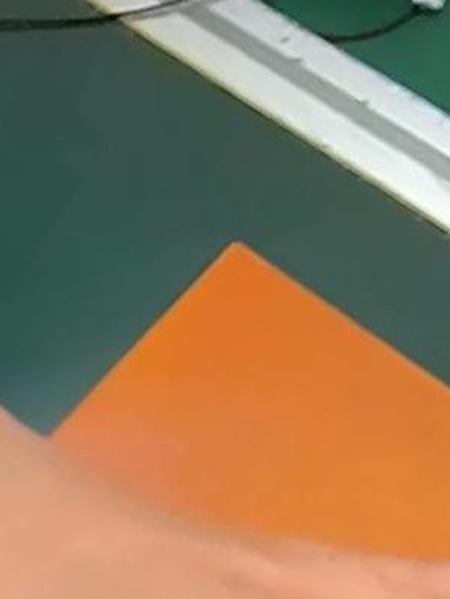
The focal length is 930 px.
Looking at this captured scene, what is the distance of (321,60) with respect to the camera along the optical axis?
1.202 feet

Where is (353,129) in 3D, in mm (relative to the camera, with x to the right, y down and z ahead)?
(48, -63, 347)

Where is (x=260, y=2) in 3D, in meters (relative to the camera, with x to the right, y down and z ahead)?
(0.015, -0.121, 0.381)

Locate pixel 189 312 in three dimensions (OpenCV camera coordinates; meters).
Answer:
(-0.011, 0.004, 0.286)

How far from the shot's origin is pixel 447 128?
13.65 inches

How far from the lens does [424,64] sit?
42.7cm

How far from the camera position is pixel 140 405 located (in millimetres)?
274

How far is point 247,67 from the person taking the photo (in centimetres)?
36.1

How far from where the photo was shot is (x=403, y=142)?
34.4 centimetres

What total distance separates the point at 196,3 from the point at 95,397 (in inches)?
7.33

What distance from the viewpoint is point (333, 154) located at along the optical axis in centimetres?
34.3

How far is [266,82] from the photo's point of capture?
35.6 cm

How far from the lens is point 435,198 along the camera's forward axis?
13.06 inches
